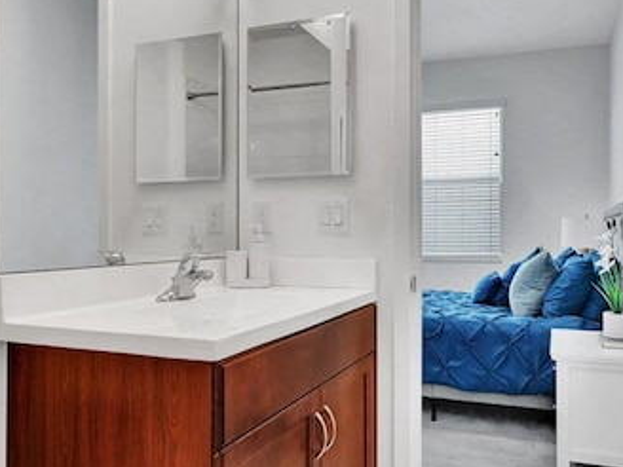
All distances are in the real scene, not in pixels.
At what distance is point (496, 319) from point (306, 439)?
1.94 meters

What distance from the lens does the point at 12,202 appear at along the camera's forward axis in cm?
122

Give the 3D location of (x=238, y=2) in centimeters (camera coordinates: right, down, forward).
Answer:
(-26, -83, 200)

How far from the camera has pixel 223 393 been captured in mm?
983

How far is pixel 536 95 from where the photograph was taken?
16.4ft

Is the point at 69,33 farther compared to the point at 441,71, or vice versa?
the point at 441,71

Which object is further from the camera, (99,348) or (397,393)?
(397,393)

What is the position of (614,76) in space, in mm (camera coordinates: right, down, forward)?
(2431, -1251, 4162)

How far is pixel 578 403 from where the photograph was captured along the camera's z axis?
209 cm

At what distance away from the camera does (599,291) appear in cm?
285

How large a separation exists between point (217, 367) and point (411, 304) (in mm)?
933

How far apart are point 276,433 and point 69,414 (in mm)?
412

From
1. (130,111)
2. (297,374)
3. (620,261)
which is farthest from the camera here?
(620,261)

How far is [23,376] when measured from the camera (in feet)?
3.86

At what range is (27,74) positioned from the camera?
1.27 meters

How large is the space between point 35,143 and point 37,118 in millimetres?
56

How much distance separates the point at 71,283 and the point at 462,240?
4461 millimetres

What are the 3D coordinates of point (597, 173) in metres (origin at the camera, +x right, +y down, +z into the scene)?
(2.62, -0.54, 4.75)

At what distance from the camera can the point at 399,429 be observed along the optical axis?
1.72m

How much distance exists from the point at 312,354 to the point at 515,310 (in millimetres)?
2215

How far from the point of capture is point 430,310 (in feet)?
10.8

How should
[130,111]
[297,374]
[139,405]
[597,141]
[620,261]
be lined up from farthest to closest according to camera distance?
[597,141] > [620,261] > [130,111] > [297,374] > [139,405]

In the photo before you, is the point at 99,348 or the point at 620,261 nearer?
the point at 99,348
